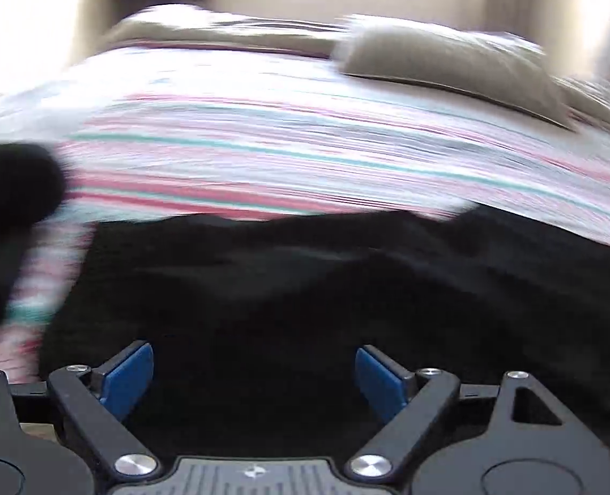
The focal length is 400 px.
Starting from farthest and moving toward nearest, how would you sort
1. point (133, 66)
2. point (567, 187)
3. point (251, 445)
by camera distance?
point (133, 66) > point (567, 187) > point (251, 445)

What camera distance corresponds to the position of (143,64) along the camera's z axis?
0.82 m

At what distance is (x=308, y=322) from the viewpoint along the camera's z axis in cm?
22.1

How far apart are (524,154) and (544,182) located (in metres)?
0.11

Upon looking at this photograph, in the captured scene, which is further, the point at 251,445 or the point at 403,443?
the point at 251,445

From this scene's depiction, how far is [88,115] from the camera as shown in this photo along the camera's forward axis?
511mm

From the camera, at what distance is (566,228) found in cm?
39.4

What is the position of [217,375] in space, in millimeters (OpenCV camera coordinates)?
(-43, 65, 192)

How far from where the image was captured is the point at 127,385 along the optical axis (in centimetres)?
10.4

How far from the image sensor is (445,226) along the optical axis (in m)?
0.32

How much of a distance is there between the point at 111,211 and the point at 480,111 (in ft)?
2.51

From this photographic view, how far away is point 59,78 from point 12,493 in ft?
2.99

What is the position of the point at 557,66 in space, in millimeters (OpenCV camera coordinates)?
(1644, -1138, 1970)

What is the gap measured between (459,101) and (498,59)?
8.85 inches

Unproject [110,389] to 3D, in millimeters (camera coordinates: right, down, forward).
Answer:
(-51, 38, 92)

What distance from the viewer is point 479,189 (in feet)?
1.45

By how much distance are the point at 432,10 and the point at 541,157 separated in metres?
2.10

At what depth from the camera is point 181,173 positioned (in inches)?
15.37

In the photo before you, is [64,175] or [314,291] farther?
[64,175]

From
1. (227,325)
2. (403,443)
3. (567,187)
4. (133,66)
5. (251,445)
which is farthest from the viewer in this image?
(133,66)

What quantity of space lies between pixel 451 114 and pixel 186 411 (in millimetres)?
723

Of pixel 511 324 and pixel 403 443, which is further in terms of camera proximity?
pixel 511 324

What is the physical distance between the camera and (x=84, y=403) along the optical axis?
72 millimetres
